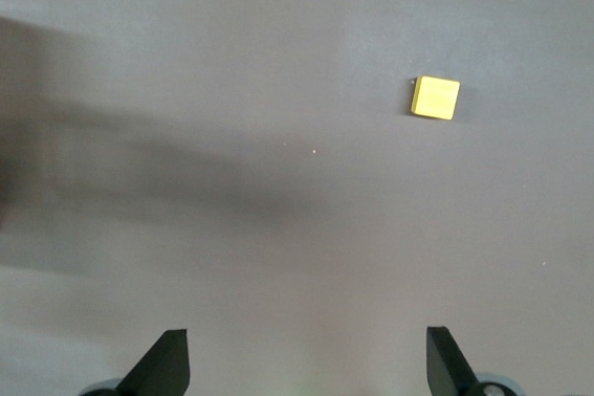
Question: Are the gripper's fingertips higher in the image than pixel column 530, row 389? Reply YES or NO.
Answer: YES.

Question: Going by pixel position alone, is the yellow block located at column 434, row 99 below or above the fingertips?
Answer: In the 2D image, the yellow block located at column 434, row 99 is above the fingertips.

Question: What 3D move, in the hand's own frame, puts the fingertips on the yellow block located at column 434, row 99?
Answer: The gripper should go 0.146 m right, 0.133 m up and 0.389 m forward.

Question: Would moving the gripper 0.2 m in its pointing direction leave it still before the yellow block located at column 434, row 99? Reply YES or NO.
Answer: YES.

